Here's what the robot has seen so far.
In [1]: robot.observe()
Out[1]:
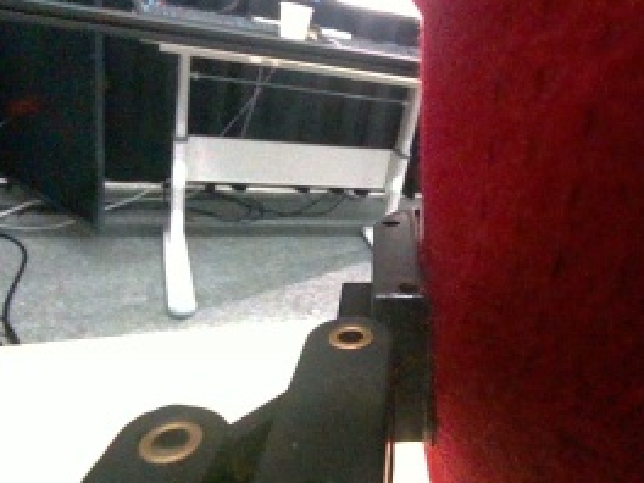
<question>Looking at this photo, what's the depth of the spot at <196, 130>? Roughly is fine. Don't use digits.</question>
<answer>one hundred seventy-three centimetres</answer>
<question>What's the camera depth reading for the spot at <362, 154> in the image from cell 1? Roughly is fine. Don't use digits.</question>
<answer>one hundred seventy-two centimetres</answer>
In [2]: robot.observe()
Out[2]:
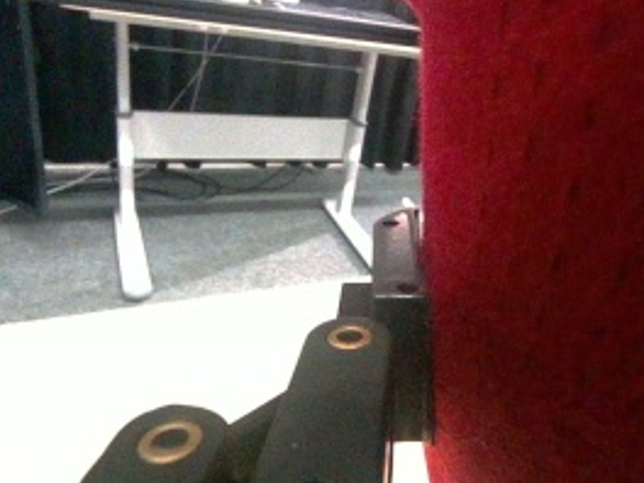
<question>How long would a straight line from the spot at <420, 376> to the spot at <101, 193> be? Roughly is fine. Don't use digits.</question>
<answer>one hundred eighty-eight centimetres</answer>
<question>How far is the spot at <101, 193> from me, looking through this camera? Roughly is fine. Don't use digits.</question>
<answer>one hundred eighty centimetres</answer>
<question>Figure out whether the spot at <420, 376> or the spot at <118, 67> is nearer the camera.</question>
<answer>the spot at <420, 376></answer>
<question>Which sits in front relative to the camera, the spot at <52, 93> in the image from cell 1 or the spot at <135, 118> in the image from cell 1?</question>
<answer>the spot at <52, 93> in the image from cell 1</answer>
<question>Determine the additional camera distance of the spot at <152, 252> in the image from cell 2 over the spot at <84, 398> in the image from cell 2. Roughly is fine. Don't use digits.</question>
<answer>one hundred thirteen centimetres</answer>
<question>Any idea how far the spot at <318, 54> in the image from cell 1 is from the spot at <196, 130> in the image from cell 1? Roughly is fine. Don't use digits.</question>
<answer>eighty centimetres</answer>
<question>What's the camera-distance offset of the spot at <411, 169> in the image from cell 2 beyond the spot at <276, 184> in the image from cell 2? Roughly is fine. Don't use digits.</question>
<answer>thirty-two centimetres</answer>
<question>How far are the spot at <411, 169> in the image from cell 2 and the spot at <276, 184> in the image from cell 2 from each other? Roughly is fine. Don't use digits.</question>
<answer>sixty-seven centimetres</answer>
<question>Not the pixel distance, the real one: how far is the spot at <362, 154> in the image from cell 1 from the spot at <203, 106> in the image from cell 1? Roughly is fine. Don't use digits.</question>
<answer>fifty-two centimetres</answer>
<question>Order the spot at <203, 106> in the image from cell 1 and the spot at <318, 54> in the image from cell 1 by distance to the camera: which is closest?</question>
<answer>the spot at <318, 54> in the image from cell 1</answer>
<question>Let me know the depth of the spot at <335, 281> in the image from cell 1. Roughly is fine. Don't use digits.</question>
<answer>one hundred sixty-four centimetres</answer>
